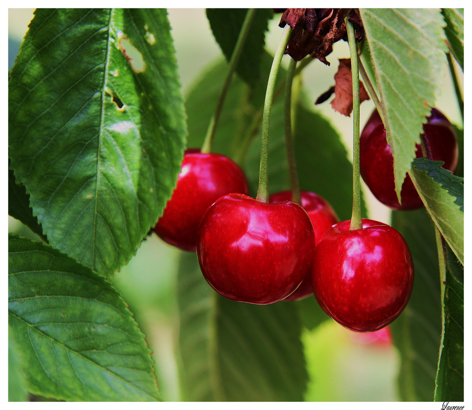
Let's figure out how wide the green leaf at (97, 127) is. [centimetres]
3.6 cm

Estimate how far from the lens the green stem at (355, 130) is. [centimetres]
13.8 cm

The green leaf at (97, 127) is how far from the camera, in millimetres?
144 mm

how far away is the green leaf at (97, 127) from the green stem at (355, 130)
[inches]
2.1 in

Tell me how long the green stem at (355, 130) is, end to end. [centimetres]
4.2 cm

